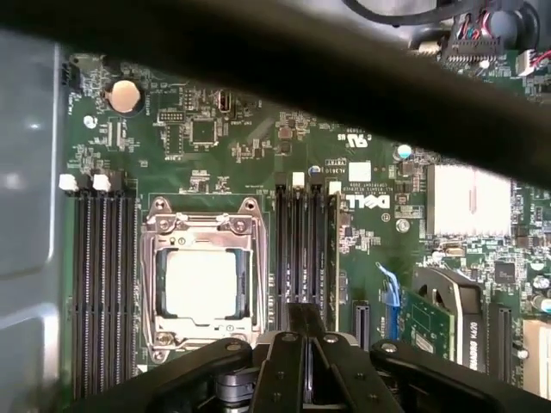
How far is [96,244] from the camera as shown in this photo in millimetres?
208

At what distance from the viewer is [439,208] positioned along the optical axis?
0.649 feet

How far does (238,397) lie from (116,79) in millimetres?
198

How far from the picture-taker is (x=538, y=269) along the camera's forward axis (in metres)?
0.203

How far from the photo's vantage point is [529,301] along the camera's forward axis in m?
0.203

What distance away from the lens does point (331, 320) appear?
203mm

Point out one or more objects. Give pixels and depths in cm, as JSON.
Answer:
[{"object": "metal-framed socket", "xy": [203, 227], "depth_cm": 20.3}, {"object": "pale silvery-white square cpu", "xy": [200, 288], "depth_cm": 20.2}]

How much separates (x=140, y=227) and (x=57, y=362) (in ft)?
0.330

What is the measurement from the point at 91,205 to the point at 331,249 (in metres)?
0.149

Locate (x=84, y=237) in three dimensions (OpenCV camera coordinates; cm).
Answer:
(-11.8, 1.7, 20.8)

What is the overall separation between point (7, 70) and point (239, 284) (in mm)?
167

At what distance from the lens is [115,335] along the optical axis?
0.209 meters

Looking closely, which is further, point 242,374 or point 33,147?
point 33,147

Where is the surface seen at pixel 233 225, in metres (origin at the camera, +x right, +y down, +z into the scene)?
(-0.025, 0.009, 0.203)

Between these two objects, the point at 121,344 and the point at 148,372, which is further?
the point at 121,344

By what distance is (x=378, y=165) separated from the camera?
20.6 centimetres

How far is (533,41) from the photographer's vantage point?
0.656ft

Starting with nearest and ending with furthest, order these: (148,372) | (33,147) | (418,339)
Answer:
1. (148,372)
2. (418,339)
3. (33,147)
